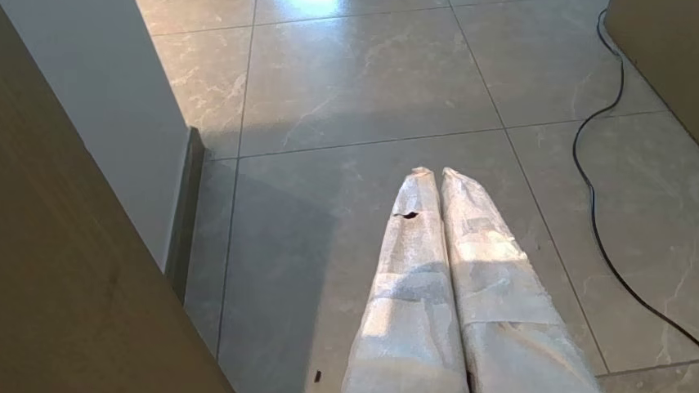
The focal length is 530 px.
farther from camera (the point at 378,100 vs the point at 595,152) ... the point at 378,100
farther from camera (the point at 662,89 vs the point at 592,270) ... the point at 662,89
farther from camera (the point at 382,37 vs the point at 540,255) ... the point at 382,37
